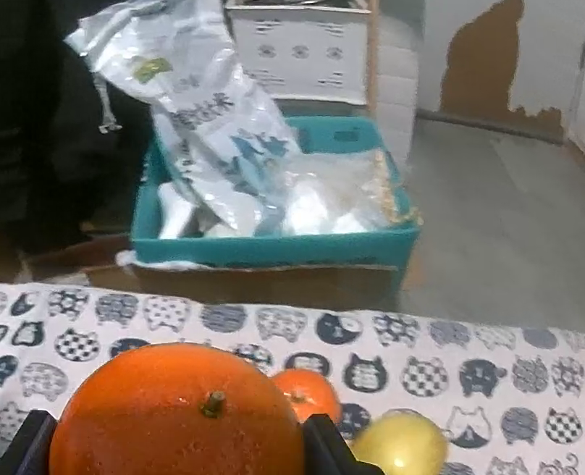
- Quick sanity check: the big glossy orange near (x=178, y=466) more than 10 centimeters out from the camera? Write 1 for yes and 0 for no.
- 0
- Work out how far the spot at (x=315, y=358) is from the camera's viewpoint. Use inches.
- 14.6 inches
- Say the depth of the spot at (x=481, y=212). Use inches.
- 46.9 inches
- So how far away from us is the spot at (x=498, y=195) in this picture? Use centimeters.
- 126.0 centimeters
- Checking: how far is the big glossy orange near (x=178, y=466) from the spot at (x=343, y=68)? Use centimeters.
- 70.2 centimeters
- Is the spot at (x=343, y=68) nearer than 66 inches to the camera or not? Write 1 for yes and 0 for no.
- 1
